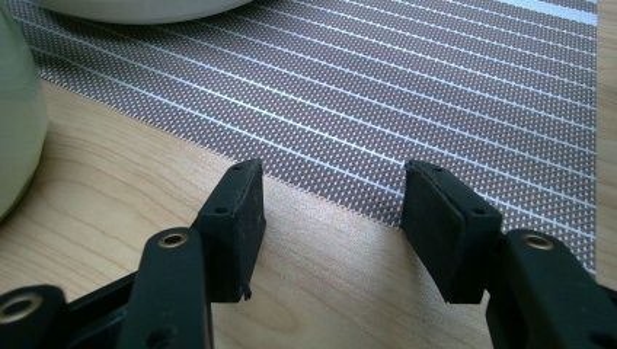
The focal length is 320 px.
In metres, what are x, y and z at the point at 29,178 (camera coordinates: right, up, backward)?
(-0.094, -0.001, -0.107)

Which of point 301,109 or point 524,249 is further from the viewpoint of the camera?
point 301,109

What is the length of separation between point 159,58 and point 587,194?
186 millimetres

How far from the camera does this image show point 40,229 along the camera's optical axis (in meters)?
0.106

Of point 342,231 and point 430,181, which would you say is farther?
point 342,231

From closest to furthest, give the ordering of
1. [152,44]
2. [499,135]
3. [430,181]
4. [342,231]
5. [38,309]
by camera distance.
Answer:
[38,309]
[430,181]
[342,231]
[499,135]
[152,44]

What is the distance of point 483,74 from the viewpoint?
14.5 centimetres

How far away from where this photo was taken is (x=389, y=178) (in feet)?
0.386

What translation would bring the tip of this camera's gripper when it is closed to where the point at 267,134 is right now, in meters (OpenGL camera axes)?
(-0.025, 0.023, -0.015)

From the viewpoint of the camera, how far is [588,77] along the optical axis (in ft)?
0.477

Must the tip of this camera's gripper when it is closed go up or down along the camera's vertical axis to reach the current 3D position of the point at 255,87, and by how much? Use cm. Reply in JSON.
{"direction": "up", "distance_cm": 4.5}

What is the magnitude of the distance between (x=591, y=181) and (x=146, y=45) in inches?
7.84

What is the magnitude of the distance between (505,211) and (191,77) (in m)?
0.138

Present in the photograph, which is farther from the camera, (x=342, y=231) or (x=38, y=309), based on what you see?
(x=342, y=231)

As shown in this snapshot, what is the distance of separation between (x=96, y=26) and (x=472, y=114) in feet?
0.605

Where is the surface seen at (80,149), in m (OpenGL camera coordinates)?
(-0.088, 0.010, -0.122)

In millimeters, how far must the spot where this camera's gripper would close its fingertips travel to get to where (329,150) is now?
19

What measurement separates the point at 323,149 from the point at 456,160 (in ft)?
0.169

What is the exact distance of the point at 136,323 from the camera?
0.046m

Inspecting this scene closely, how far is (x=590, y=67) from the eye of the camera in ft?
0.488

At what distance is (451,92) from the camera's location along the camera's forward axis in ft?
0.458

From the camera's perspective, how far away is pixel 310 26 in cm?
16.1

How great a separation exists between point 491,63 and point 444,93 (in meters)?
0.034

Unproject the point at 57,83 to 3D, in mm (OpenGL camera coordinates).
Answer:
(-111, 40, -139)

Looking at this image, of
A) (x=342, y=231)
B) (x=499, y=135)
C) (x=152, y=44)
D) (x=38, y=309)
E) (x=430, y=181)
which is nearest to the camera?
(x=38, y=309)

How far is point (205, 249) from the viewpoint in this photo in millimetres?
69

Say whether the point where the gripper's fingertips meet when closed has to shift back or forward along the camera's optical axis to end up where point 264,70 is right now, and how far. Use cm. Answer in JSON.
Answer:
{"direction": "forward", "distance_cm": 3.2}
